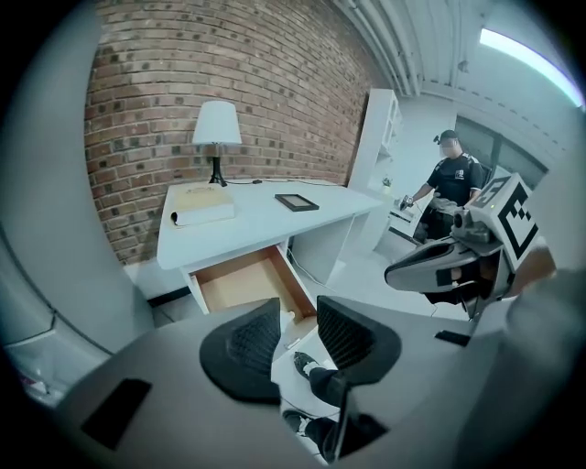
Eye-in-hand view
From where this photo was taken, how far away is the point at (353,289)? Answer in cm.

111.3

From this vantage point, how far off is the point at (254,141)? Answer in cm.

72.3

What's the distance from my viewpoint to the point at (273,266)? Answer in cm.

54.5

